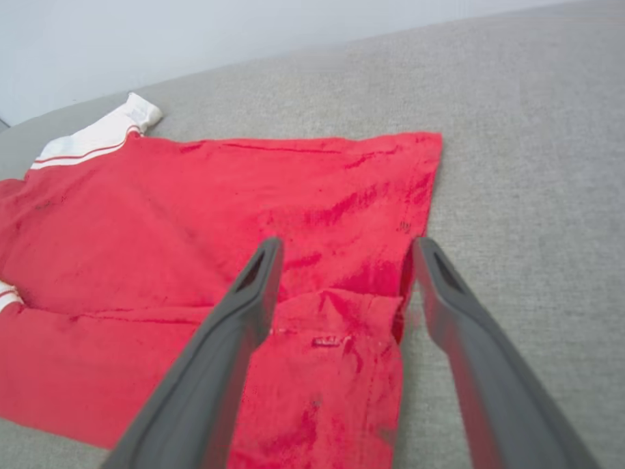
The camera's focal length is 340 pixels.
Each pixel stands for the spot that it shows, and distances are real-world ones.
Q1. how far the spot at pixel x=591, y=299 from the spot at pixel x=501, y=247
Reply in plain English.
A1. The spot at pixel x=591, y=299 and the spot at pixel x=501, y=247 are 4.7 cm apart.

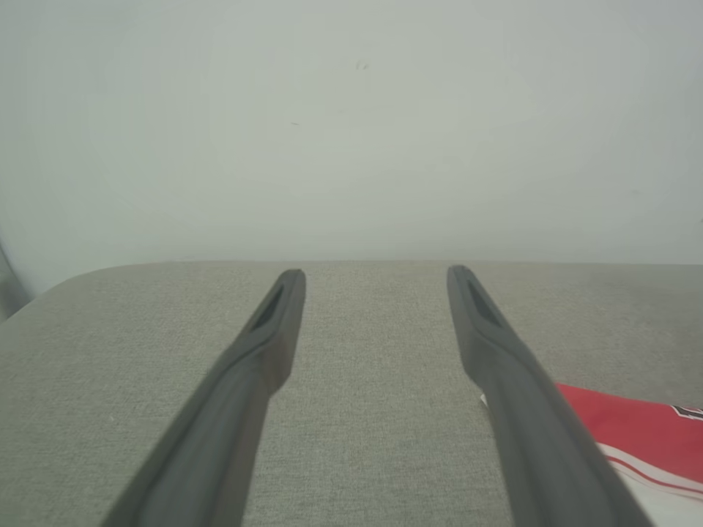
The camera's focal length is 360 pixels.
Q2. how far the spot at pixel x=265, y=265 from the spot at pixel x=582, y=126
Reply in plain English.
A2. The spot at pixel x=265, y=265 and the spot at pixel x=582, y=126 are 58.6 cm apart.

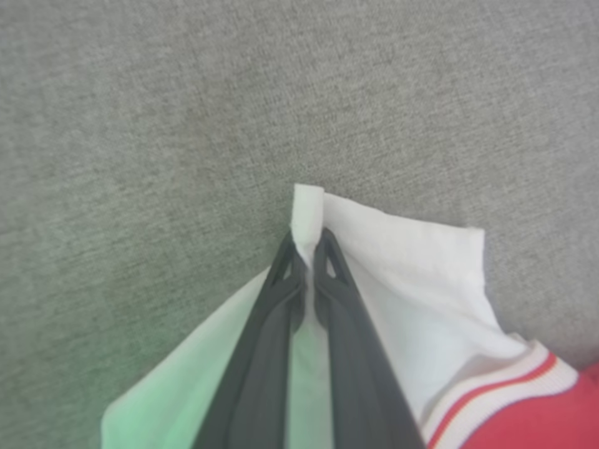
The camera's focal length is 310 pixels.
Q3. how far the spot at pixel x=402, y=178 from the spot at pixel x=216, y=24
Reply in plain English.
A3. The spot at pixel x=402, y=178 and the spot at pixel x=216, y=24 are 7.4 cm apart.

